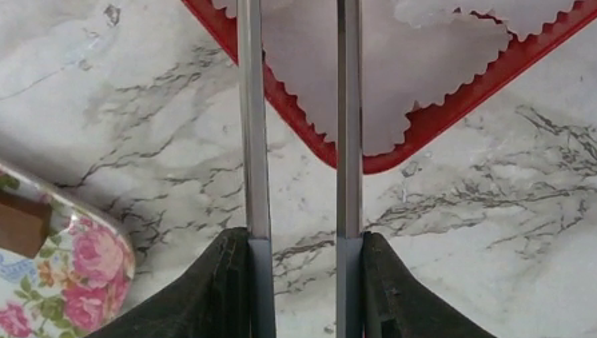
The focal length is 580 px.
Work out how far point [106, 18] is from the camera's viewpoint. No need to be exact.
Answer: 9 in.
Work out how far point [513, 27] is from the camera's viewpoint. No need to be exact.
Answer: 8 in.
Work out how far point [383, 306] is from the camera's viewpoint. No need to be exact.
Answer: 4 in.
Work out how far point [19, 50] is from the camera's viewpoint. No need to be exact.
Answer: 10 in.
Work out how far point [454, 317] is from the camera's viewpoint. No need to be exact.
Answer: 3 in.
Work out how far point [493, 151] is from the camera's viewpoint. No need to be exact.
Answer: 9 in.
